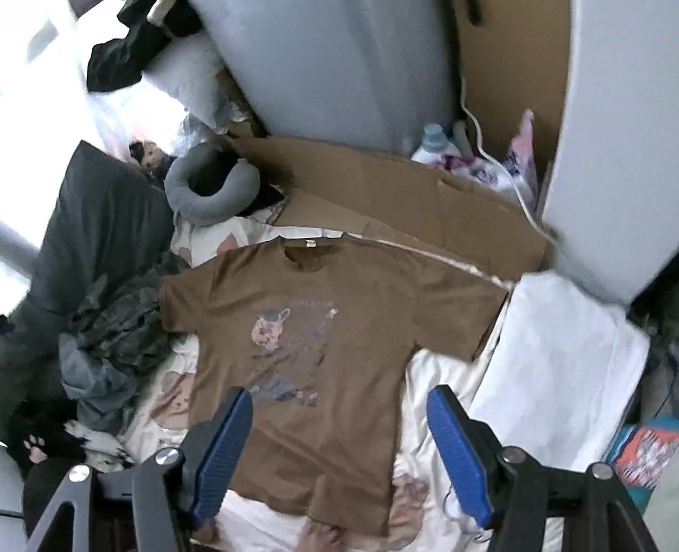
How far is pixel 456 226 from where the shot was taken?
0.65 meters

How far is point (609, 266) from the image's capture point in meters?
0.42

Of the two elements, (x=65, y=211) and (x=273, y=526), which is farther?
(x=65, y=211)

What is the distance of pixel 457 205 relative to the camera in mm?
596

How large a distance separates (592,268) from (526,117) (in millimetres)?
357

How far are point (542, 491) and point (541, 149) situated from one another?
0.80 metres

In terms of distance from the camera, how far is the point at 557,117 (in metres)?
0.53

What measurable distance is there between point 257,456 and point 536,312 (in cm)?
63.2

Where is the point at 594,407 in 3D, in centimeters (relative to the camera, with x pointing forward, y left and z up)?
(39.1, -43.2, -20.9)

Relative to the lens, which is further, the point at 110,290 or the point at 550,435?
the point at 110,290

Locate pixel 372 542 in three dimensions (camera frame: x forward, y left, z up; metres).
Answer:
(0.474, -0.065, -0.511)

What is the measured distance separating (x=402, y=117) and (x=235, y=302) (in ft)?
1.99

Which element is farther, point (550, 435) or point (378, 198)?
point (378, 198)

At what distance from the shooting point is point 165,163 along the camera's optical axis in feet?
3.02

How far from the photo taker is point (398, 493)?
50.9cm

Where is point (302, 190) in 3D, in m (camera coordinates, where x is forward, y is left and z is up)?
(1.002, 0.115, 0.270)

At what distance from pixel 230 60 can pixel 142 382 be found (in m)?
0.91

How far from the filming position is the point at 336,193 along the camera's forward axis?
88.1 cm

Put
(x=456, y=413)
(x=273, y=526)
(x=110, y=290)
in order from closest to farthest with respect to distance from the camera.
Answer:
(x=456, y=413) < (x=273, y=526) < (x=110, y=290)

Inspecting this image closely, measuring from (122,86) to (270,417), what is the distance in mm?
949

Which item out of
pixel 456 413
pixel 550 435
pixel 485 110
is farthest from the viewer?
pixel 485 110

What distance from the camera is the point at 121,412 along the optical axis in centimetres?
73.8

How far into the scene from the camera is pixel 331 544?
0.48 m
